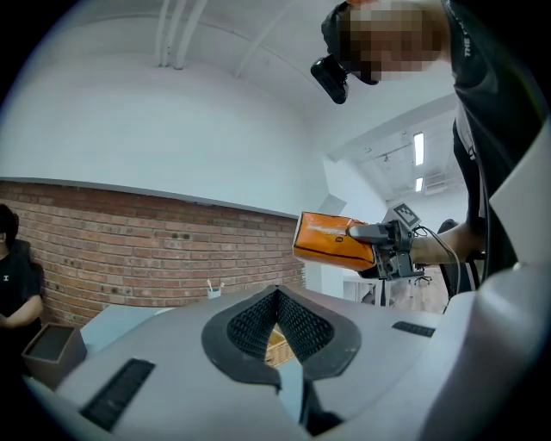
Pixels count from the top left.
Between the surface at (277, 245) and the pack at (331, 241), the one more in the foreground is the pack at (331, 241).
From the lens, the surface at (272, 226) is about 1133 mm away.
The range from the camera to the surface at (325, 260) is 219 mm.
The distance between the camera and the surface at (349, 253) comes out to 205 mm.
